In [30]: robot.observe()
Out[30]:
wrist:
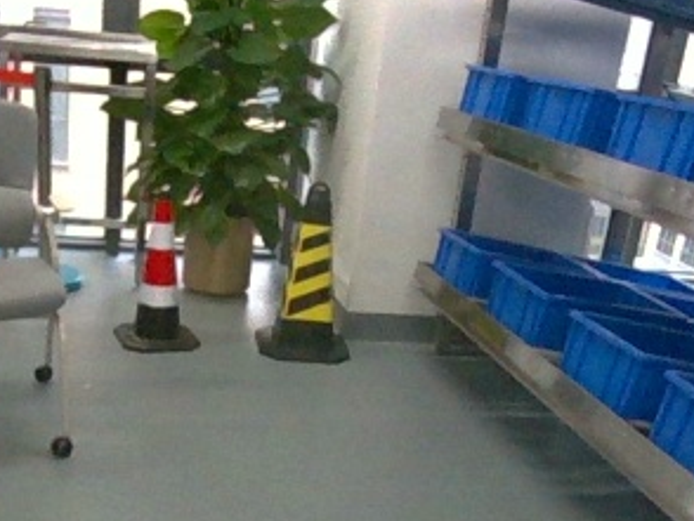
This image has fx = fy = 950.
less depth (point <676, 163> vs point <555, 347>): Point <676, 163>
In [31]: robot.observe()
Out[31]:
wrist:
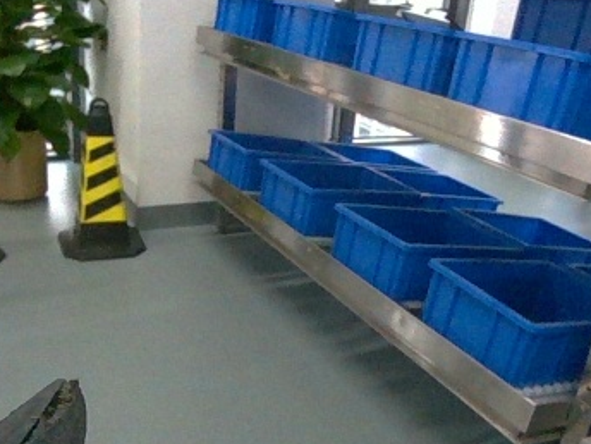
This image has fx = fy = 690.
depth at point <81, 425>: 0.10 metres
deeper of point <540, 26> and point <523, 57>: Point <540, 26>
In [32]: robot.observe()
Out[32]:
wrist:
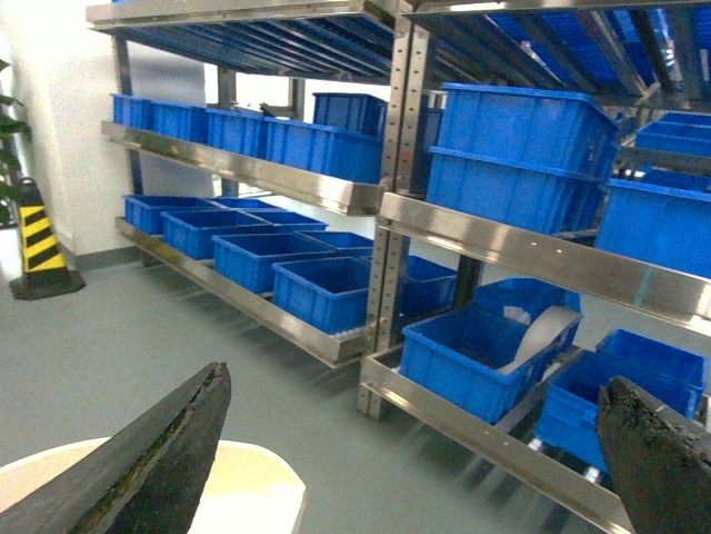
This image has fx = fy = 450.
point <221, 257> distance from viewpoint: 2.05 metres
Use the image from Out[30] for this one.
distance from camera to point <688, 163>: 2.20 metres
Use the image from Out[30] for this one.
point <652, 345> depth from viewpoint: 2.70 metres
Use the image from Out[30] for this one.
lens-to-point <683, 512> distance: 2.00 metres
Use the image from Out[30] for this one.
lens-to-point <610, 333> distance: 2.46 metres
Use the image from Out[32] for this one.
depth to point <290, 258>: 1.99 metres
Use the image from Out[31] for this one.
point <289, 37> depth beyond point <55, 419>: 2.17 metres
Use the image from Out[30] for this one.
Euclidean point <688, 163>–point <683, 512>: 0.75 metres
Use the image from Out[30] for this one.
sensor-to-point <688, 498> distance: 2.00 metres
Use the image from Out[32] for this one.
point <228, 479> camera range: 0.26 metres
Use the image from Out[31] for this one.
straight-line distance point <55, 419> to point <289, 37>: 2.26 metres
